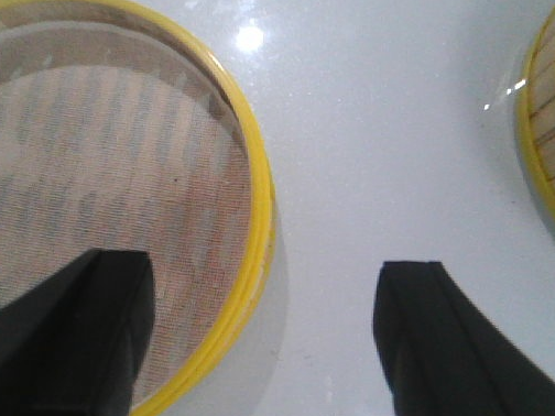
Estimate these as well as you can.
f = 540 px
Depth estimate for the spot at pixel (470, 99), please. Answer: 312 mm, roughly.
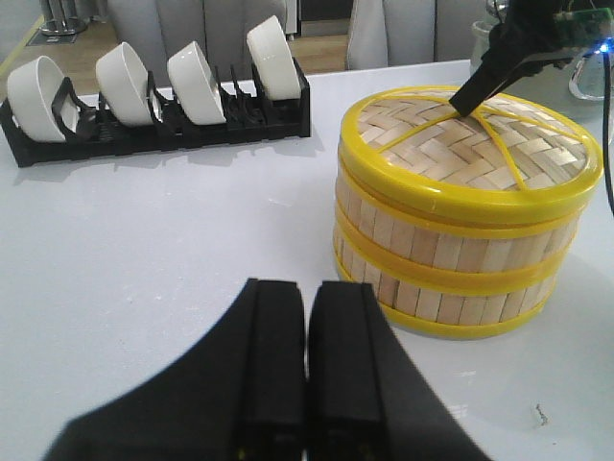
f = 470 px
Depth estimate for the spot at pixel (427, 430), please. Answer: 69 mm, roughly.
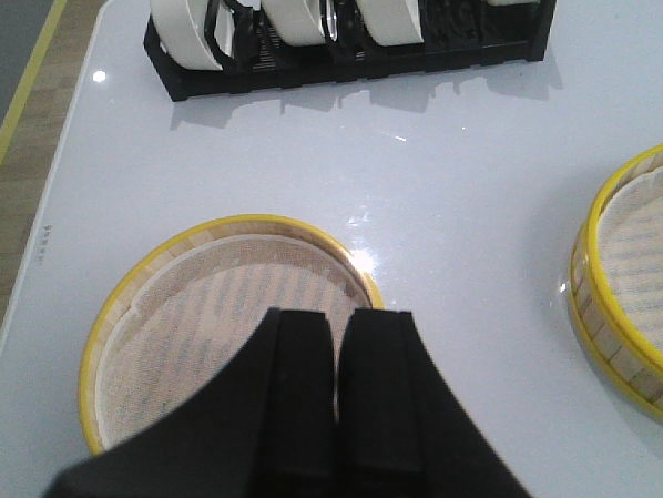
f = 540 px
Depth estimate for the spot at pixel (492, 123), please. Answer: 527 mm, roughly.
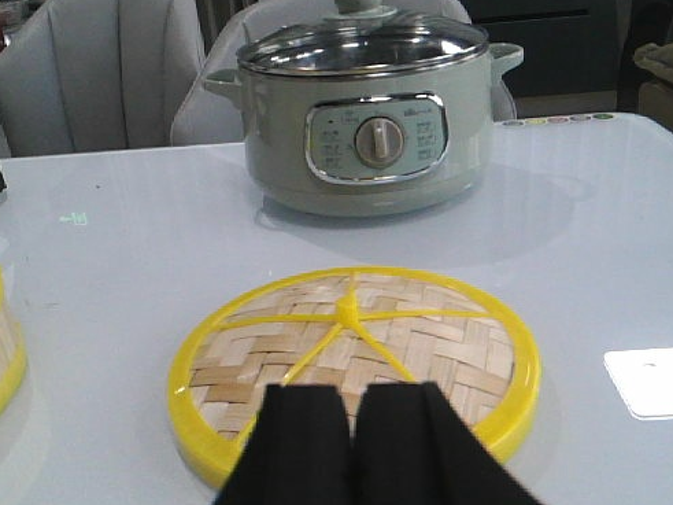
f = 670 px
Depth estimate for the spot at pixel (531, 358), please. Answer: 388 mm, roughly.
